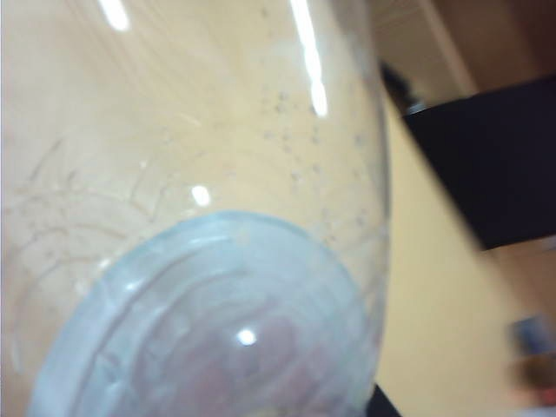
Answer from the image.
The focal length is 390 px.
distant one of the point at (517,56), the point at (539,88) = The point at (517,56).
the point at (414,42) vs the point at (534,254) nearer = The point at (414,42).
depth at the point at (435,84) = 1.33 metres.
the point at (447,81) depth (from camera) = 1.31 metres.
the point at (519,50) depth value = 1.39 metres.
